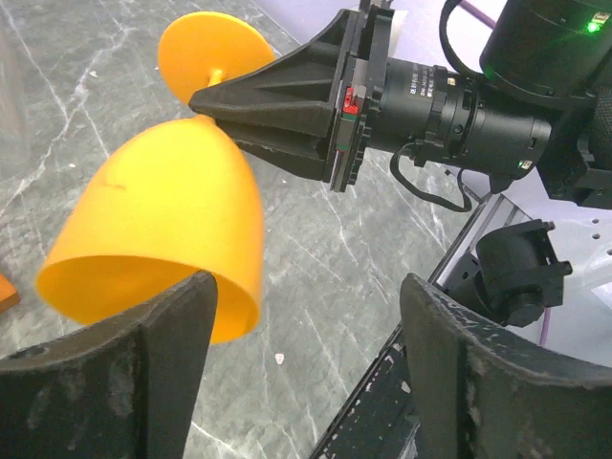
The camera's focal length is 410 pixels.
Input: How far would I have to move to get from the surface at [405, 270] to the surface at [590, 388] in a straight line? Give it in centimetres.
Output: ~46.9 cm
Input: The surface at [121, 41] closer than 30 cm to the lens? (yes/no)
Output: no
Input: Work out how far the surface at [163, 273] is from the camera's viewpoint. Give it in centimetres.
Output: ~17.5 cm
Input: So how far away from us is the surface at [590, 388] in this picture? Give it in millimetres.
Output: ~43 mm
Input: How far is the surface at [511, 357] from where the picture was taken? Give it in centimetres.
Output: ~7.4 cm
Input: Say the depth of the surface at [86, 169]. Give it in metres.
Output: ~0.411 m
